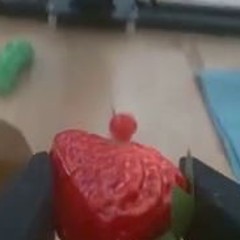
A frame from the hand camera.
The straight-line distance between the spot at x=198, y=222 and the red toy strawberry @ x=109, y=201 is 1.9 cm.
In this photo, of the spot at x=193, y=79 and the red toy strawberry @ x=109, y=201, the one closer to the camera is the red toy strawberry @ x=109, y=201.
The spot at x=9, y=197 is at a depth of 8.1 cm.
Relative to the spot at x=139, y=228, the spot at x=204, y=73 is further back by 42.1 cm.
